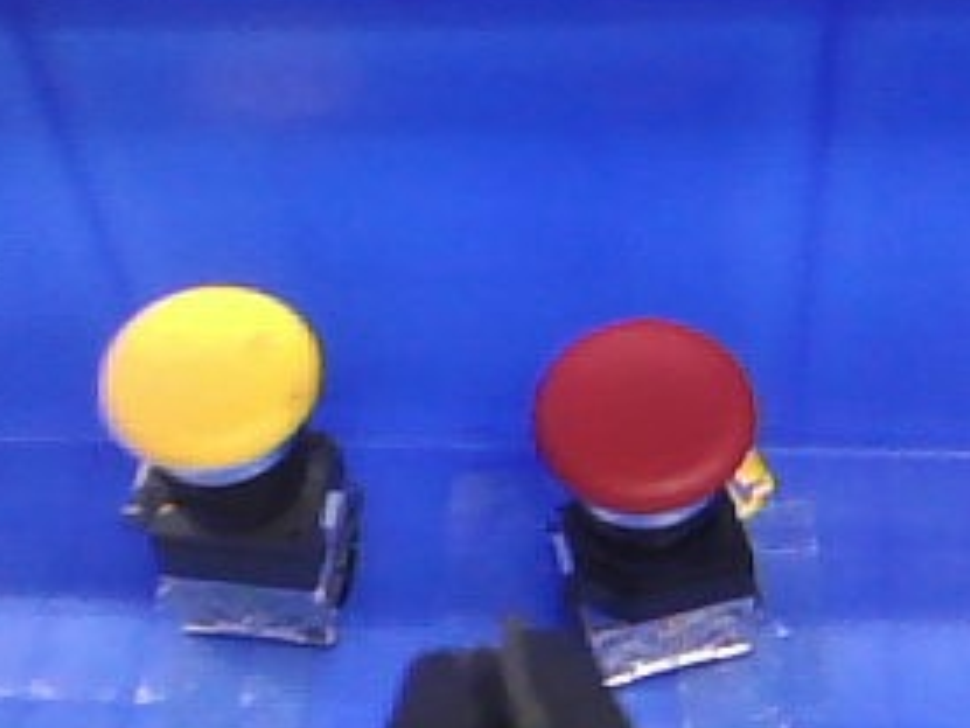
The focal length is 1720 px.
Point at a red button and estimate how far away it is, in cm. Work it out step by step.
Position in the image: (646, 418)
Endpoints: (537, 416), (754, 416)
Size in pixels = 754 - 537 = 217 px
Real size: about 3.7 cm
Distance from the camera = focal length * real size / size in pixels = 1720 * 3.7 / 217 = 29.3 cm
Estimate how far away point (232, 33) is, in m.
0.297
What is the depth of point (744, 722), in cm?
34.0
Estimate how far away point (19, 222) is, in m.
0.338
